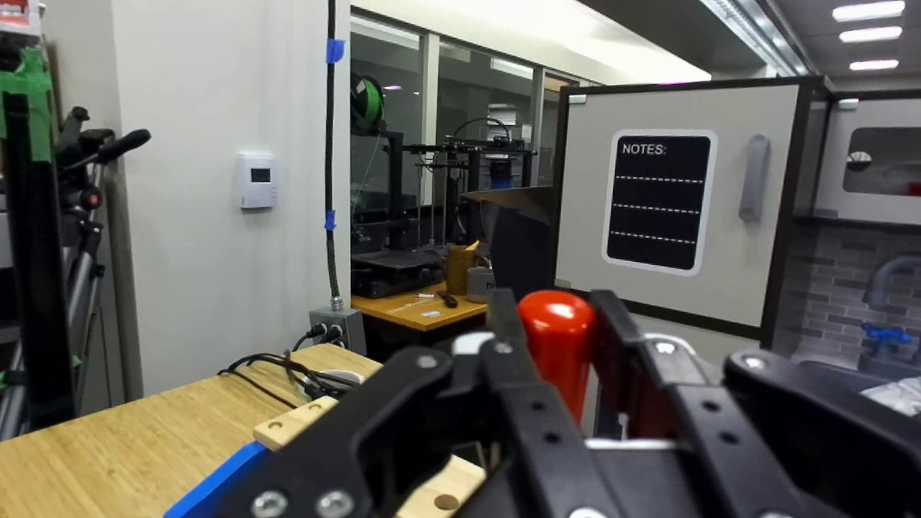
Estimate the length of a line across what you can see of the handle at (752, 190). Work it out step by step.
Physical span ~ 9.6 cm
Opposite edges: (749, 222), (760, 134)
Span in the image = sqrt((760 - 749)**2 + (222 - 134)**2) = 89 px
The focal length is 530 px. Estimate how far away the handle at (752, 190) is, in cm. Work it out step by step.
Depth = focal length * physical span / span in the image = 530 * 9.6 / 89 = 57.2 cm
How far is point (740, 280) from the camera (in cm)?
61.9
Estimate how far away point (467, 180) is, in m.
2.002
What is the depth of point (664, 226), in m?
0.670
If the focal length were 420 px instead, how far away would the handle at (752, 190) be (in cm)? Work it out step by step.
Depth = focal length * physical span / span in the image = 420 * 9.6 / 89 = 45.3 cm
